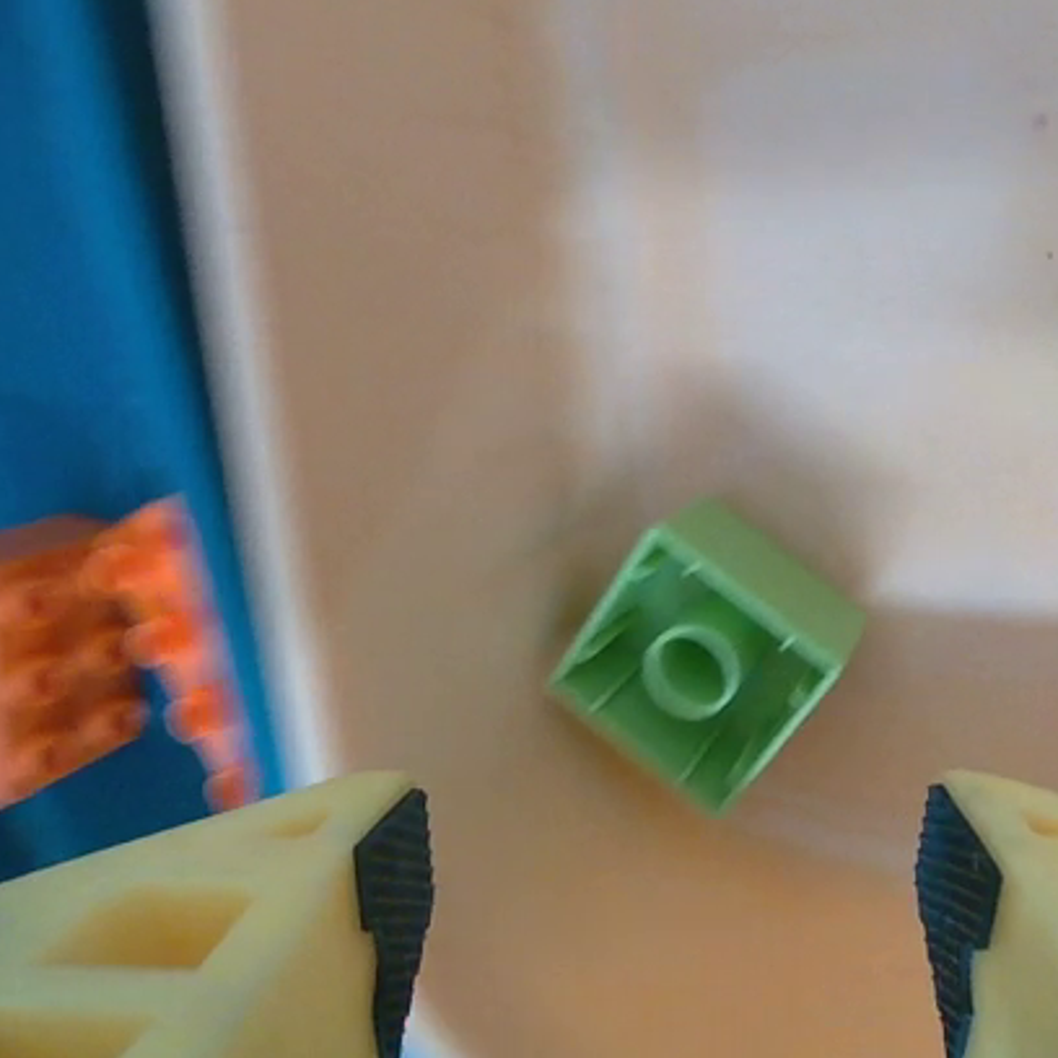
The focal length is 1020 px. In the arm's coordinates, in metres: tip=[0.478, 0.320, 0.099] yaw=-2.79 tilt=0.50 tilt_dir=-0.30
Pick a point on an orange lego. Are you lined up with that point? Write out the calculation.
Orange lego: pixel (22, 672)
Spot straight below the gripper: (811, 650)
Offset right in the image ≈ -0.147 m
Offset up in the image ≈ -0.023 m
Image right, in the arm's axes = (cos(yaw), sin(yaw)) = (cos(-2.79), sin(-2.79)) = (-0.939, -0.344)
Image up, in the arm's axes = (-sin(yaw), cos(yaw)) = (0.344, -0.939)
Move = offset right · image right + offset up · image up = -0.147 · (-0.939, -0.344) + (-0.023) · (0.344, -0.939) = (0.130, 0.072) m
New position = tip + move = (0.478, 0.320) + (0.130, 0.072) = (0.608, 0.392) m
Length of the move = √(0.130² + 0.072²) = 0.149 m
Lined up (within 0.02 m)? 0.149 ≥ 0.02, so no
